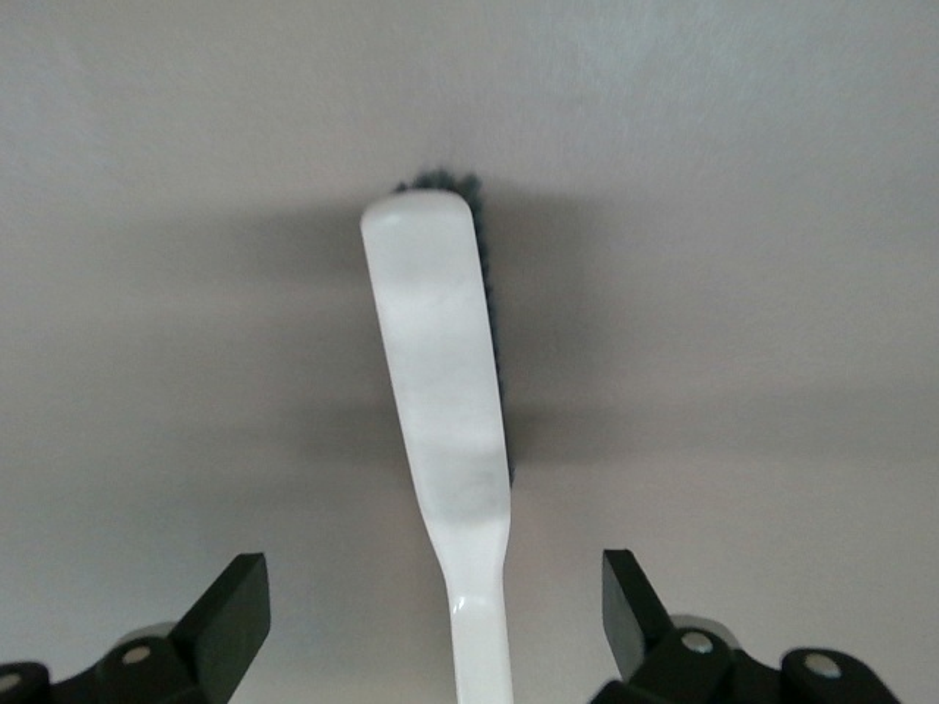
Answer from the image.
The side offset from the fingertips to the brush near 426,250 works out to 0.5 cm left.
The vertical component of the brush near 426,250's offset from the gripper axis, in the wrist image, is 9.1 cm up.
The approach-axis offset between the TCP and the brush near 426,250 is 4.2 cm.
